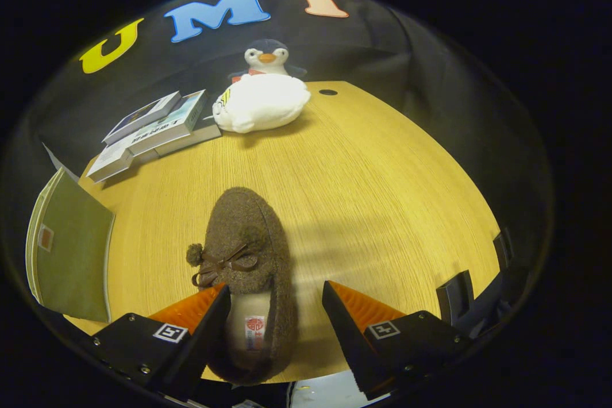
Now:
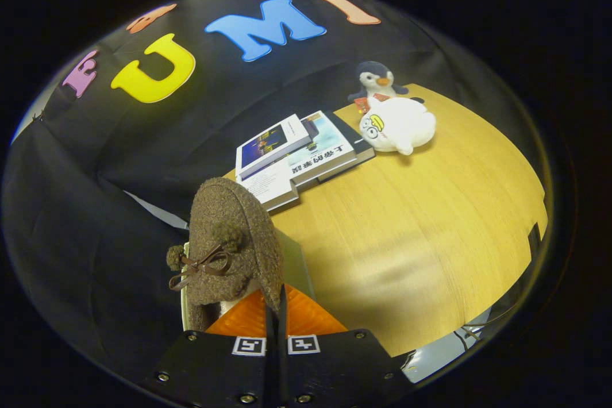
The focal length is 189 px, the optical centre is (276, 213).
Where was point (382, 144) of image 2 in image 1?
[223, 121]
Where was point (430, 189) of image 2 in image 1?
[252, 175]
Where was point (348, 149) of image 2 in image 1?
[180, 122]
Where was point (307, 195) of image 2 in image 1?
[143, 168]
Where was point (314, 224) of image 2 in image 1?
[131, 198]
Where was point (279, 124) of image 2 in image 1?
[161, 99]
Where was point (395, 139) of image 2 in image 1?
[234, 115]
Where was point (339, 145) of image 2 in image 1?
[178, 119]
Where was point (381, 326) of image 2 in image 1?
hidden
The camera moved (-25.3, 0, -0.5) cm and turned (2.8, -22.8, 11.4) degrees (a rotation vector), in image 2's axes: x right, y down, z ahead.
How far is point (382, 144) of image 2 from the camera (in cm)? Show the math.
Match in image 1: (223, 121)
Lens distortion: too large to triangulate
Depth ≈ 35.7 cm
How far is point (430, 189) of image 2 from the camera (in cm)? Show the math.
Match in image 1: (252, 175)
Lens distortion: too large to triangulate
Depth ≈ 29.3 cm
